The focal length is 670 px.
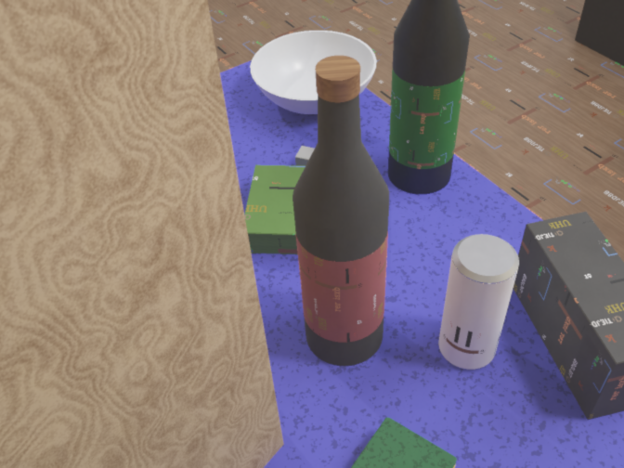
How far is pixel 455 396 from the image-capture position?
0.608 m

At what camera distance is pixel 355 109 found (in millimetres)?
455

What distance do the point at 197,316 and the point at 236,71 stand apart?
66.8 cm

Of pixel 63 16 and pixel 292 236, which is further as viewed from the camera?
pixel 292 236

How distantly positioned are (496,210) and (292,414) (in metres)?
0.338

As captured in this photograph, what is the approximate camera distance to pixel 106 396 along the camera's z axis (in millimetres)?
351

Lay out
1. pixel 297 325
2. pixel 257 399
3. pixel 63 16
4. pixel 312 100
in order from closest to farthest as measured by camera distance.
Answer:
1. pixel 63 16
2. pixel 257 399
3. pixel 297 325
4. pixel 312 100

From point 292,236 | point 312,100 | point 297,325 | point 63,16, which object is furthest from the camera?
point 312,100

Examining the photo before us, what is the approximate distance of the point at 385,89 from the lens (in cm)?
202.7

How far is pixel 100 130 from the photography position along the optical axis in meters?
0.271

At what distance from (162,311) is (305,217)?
0.176m

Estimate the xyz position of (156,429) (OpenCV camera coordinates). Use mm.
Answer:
(-94, 118, 405)

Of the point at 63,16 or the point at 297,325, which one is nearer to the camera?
the point at 63,16

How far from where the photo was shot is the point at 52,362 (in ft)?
1.009

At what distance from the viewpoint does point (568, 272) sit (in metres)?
0.584

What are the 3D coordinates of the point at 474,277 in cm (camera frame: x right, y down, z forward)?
(12.9, 3.4, 53.2)

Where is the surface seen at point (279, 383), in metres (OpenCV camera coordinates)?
(-0.030, 0.139, 0.626)

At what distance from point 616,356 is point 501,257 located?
0.115 metres

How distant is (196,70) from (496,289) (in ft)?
1.083

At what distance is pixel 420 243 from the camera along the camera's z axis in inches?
29.01

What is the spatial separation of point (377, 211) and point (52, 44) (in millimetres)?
307

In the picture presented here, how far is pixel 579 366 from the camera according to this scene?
0.579 metres
